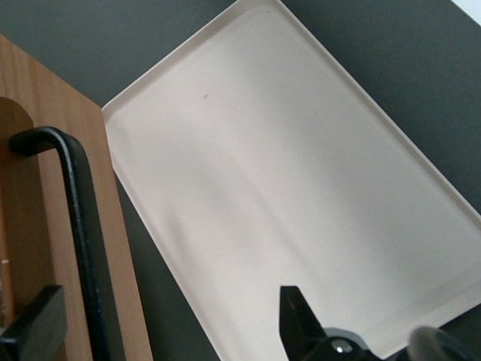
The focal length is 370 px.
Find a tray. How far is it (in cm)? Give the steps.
Pixel: (267, 177)
Opposite edges: (202, 28), (389, 354)
Span in the image = sqrt((389 - 202)^2 + (354 - 28)^2) = 376 px
Physical span ≈ 39.0 cm
Distance = focal length * physical span / span in the image = 370 * 39.0 / 376 = 38.4 cm
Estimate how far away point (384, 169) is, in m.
0.353
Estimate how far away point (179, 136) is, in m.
0.428
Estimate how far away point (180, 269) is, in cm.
39.5
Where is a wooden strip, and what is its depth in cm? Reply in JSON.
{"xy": [26, 270], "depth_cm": 14.1}
